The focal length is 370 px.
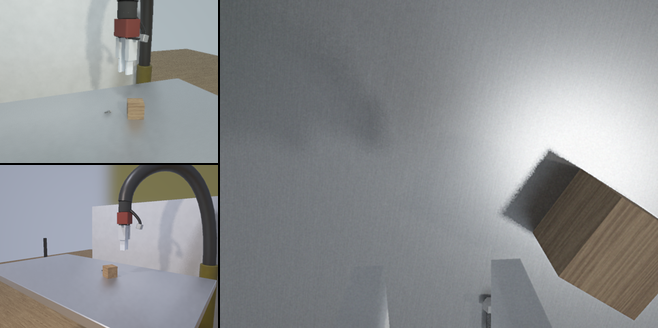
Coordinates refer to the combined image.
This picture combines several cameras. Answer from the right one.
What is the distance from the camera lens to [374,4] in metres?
0.194

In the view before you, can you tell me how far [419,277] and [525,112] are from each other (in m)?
0.122

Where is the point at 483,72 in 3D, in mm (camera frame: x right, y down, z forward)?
(25, -50, 205)

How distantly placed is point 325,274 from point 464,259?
0.288 feet

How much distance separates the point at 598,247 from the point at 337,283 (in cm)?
15.6

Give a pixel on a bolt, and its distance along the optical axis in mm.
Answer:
[487,310], 235 mm

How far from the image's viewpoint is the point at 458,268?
0.237 metres

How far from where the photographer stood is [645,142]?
217 mm

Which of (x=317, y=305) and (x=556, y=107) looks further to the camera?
(x=317, y=305)

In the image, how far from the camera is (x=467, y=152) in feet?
0.711

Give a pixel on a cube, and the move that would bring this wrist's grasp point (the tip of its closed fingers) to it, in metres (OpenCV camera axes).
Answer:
(603, 245), offset (0.079, -0.001, 0.067)

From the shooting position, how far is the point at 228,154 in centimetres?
21.4

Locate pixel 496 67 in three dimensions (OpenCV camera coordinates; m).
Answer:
(0.032, -0.053, 0.204)

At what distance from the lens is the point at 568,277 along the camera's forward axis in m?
0.184

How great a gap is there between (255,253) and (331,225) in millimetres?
51

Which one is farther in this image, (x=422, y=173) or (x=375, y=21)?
(x=422, y=173)

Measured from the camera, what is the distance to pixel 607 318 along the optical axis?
0.250m

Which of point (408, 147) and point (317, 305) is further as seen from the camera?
point (317, 305)

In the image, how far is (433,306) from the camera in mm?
244
